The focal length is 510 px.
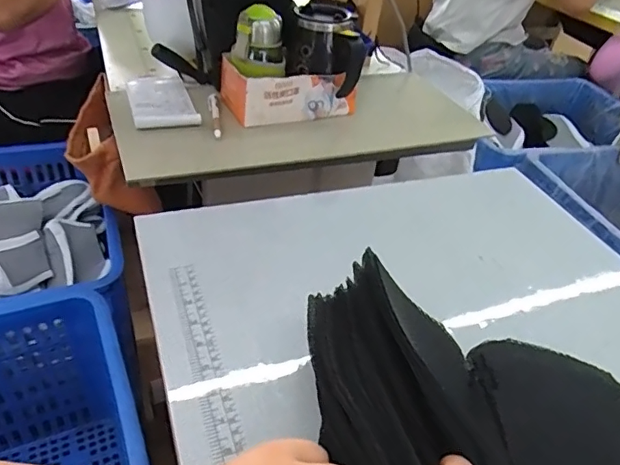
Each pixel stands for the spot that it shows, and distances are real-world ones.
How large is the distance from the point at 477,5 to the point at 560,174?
2.232 ft

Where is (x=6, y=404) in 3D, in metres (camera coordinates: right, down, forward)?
(-0.436, 0.248, 0.726)

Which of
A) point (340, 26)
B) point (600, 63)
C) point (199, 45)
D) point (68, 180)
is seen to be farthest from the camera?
point (600, 63)

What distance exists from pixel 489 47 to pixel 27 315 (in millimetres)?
1507

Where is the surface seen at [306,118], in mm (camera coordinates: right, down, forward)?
(-5, -173, 767)

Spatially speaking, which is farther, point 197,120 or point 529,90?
point 529,90

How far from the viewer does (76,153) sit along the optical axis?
0.792m

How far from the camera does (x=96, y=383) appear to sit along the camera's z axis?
0.784 metres

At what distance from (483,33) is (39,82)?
1.281 meters

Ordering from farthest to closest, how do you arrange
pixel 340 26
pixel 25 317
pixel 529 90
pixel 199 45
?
pixel 529 90, pixel 199 45, pixel 340 26, pixel 25 317

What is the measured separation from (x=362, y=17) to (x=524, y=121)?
655 millimetres

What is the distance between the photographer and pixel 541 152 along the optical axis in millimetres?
1175

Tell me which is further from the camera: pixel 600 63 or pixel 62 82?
pixel 600 63

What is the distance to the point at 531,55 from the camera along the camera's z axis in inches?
66.08

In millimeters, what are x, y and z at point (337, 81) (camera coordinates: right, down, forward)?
(41, -223, 746)

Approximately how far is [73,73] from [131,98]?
0.484 metres

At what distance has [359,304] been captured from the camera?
1.204 ft

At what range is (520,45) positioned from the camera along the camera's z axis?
1.665 meters

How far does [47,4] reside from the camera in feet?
3.120

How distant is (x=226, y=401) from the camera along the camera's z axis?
40.3 cm

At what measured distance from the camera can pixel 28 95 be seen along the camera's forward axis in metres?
1.049

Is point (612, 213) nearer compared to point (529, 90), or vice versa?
point (612, 213)

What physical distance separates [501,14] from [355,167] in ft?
3.530
